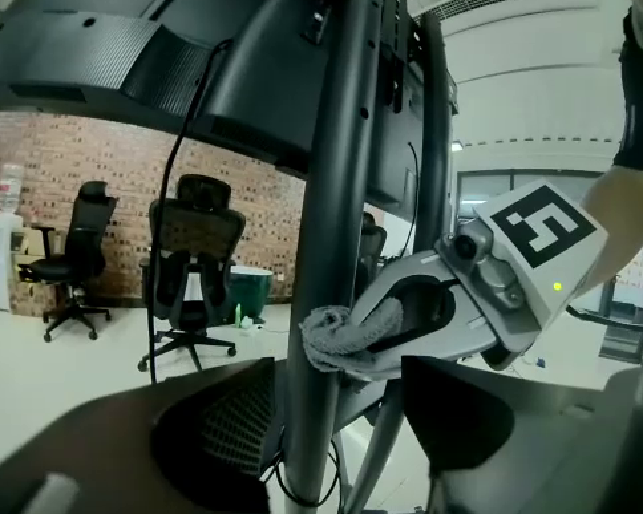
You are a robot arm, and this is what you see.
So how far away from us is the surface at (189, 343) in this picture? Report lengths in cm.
125.8
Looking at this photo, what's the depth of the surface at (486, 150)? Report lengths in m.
2.474
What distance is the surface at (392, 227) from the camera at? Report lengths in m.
4.001
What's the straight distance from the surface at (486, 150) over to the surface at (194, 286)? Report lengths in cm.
420.6
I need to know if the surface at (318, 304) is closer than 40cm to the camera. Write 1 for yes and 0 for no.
1
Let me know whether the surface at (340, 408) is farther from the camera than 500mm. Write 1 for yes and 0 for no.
0
